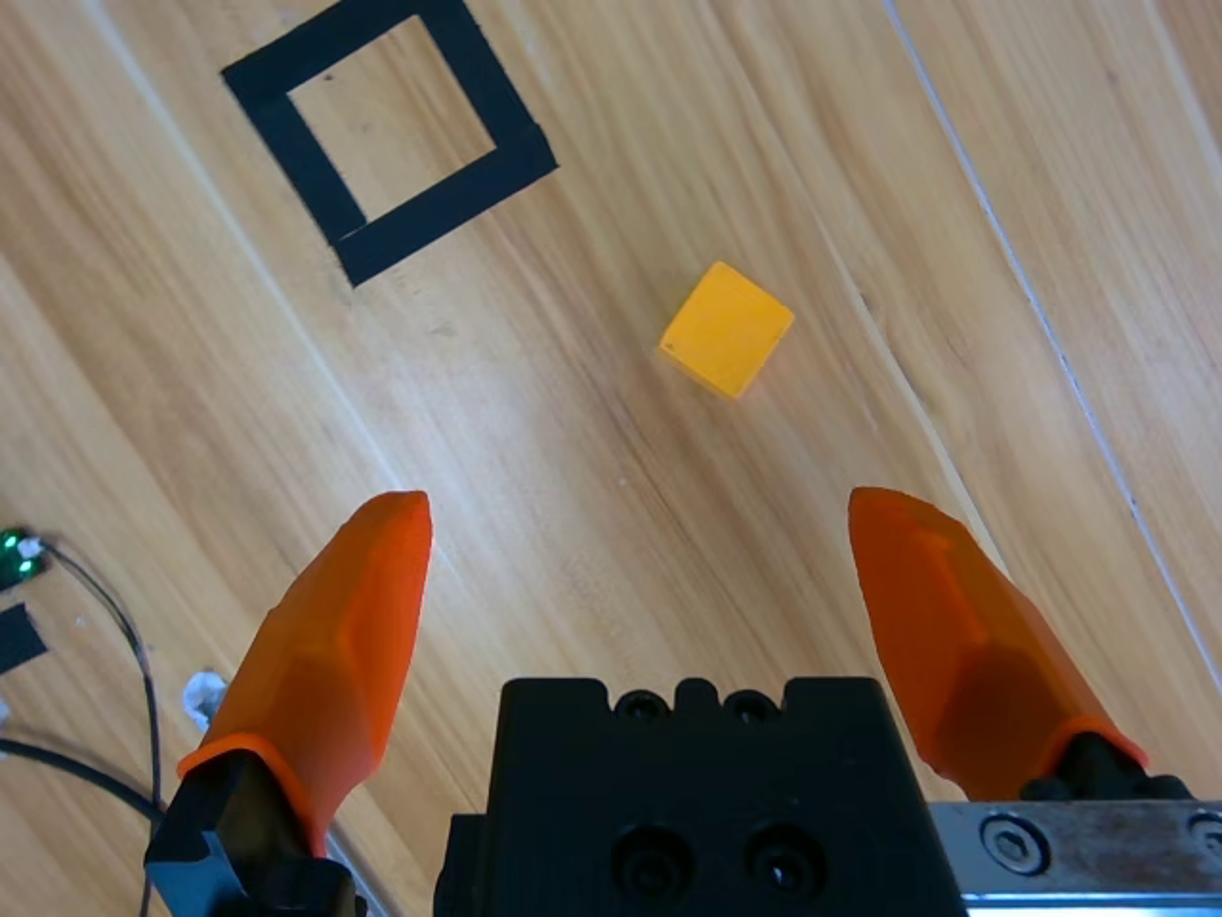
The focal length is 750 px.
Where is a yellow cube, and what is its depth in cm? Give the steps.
Position in the image: (722, 335)
Opposite edges: (694, 375), (756, 287)
Size in the image = sqrt((756 - 694)^2 + (375 - 287)^2) = 108 px
Actual size: about 4.1 cm
Distance from the camera = focal length * actual size / size in the image = 750 * 4.1 / 108 = 28.5 cm
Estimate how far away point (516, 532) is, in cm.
33.6
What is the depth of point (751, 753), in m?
0.07
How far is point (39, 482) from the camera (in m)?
0.32
